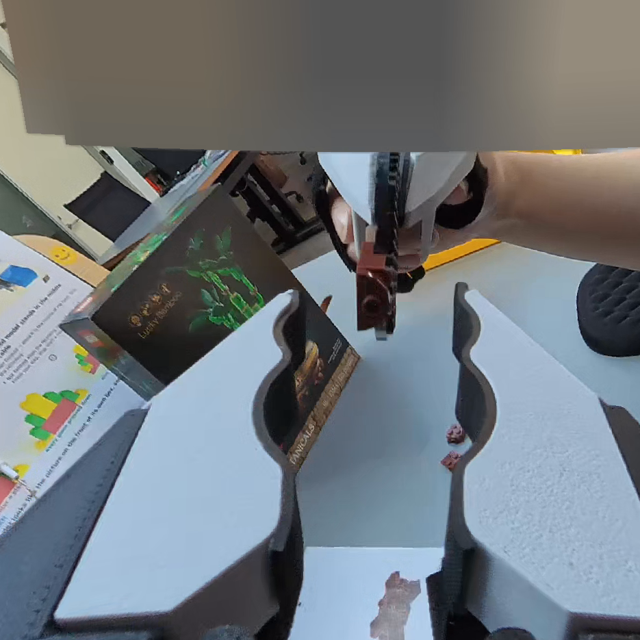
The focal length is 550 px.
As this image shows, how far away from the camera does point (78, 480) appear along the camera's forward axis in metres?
0.084

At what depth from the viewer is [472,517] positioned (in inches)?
2.79

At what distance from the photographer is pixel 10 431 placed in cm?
51.3

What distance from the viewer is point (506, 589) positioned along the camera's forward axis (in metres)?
0.063

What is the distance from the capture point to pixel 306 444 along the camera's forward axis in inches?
23.66

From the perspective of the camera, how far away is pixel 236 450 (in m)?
0.087

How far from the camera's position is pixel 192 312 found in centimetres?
52.6
